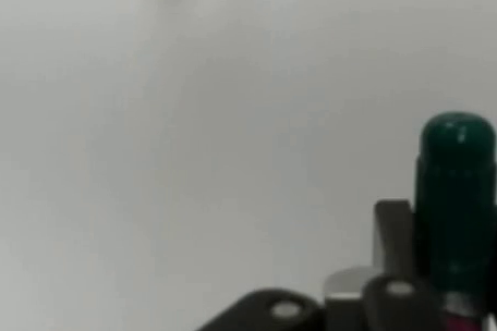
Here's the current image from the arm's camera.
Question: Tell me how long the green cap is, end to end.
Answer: About 3.7 cm.

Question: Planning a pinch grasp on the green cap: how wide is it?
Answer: About 1.6 cm.

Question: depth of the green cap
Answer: About 16.1 cm.

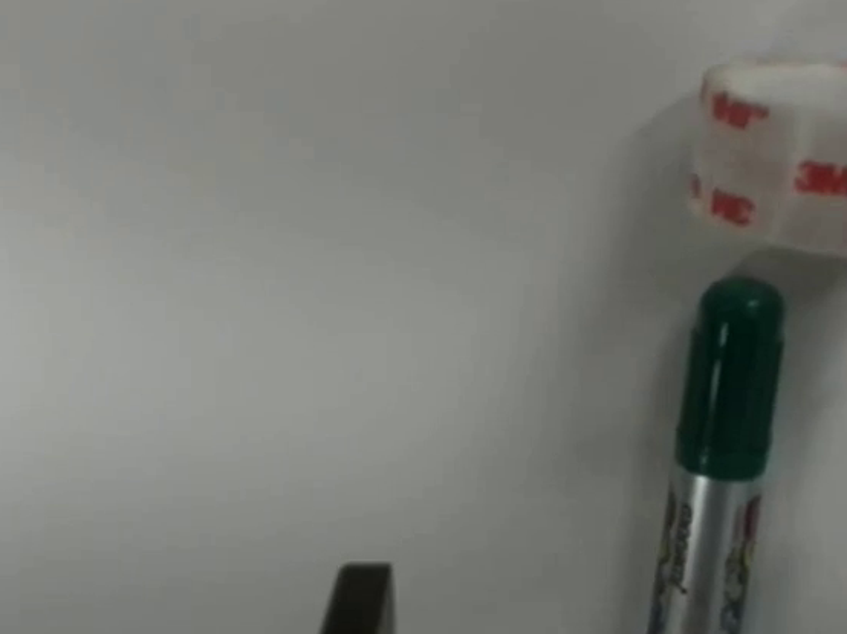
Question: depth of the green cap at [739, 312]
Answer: About 19.2 cm.

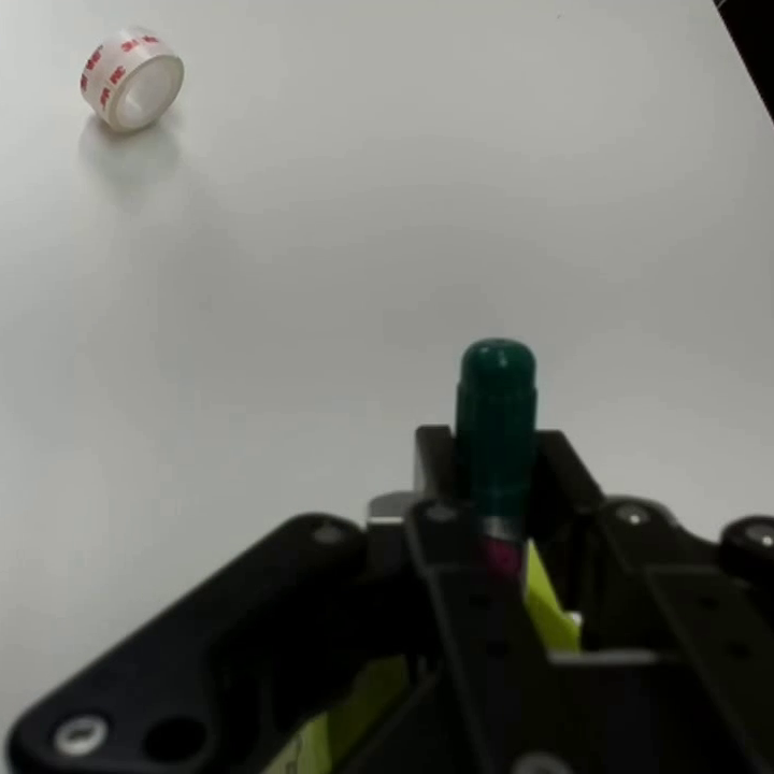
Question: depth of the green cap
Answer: About 15.8 cm.

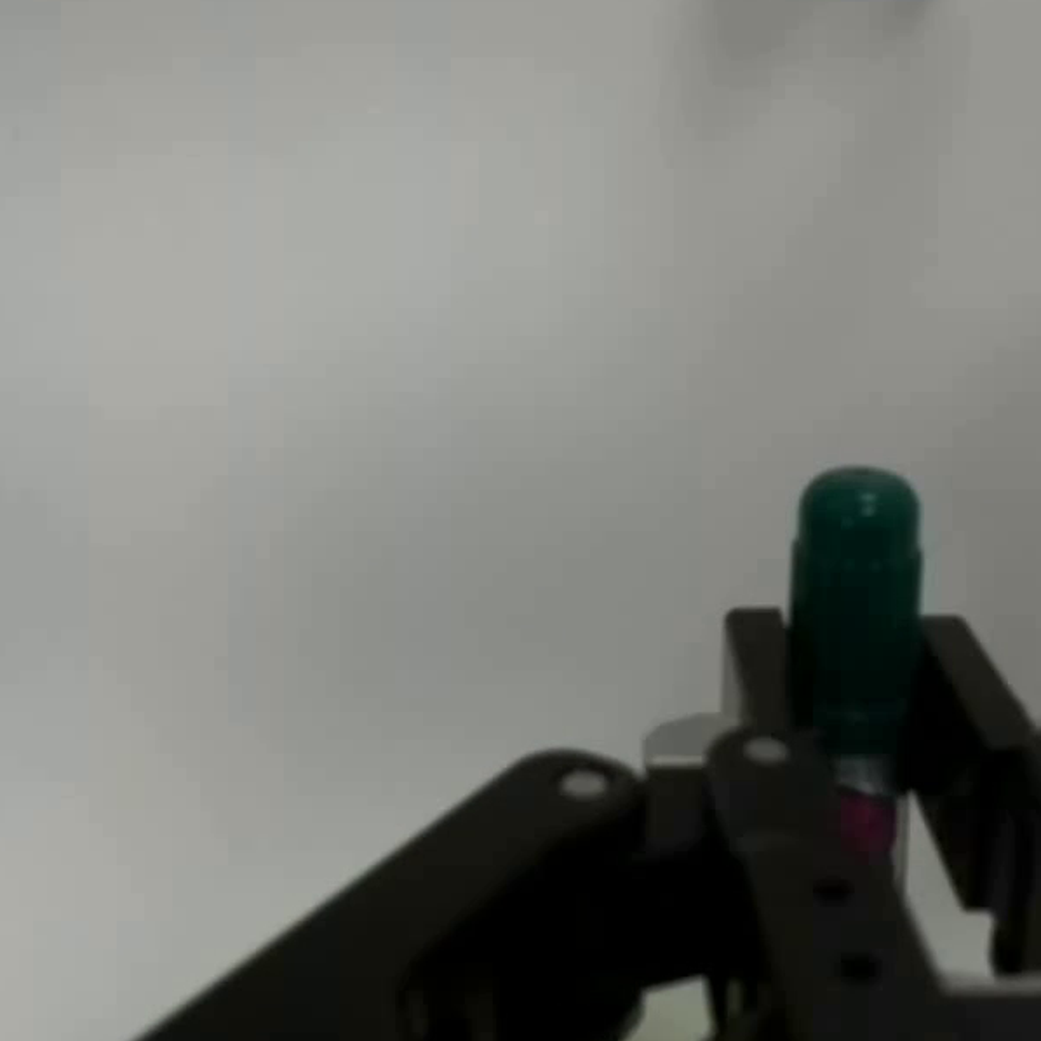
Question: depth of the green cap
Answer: About 16.2 cm.

